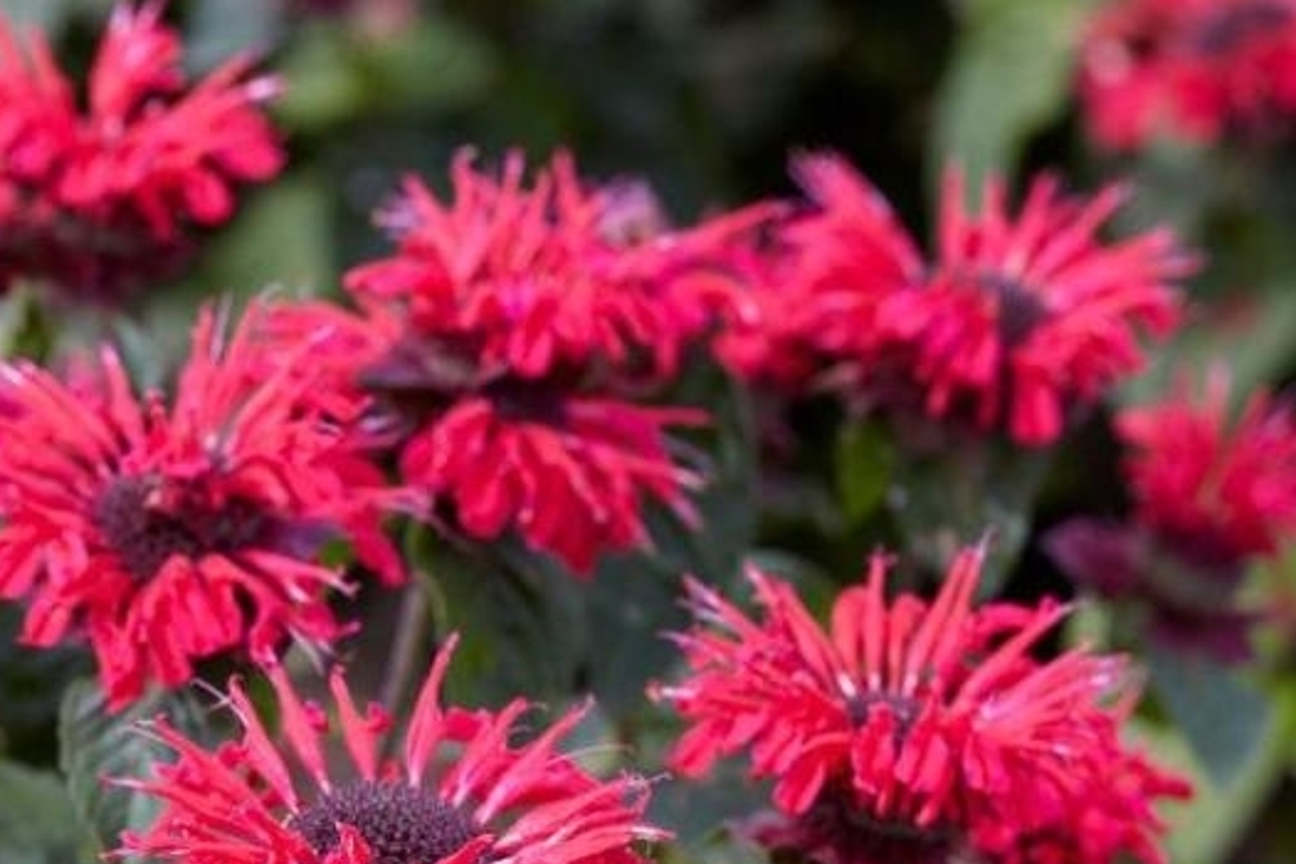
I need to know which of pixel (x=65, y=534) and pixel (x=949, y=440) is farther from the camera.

pixel (x=949, y=440)

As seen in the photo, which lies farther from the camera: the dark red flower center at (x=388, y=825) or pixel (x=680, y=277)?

pixel (x=680, y=277)

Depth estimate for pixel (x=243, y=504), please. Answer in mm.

698

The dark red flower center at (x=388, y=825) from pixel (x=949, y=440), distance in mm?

175

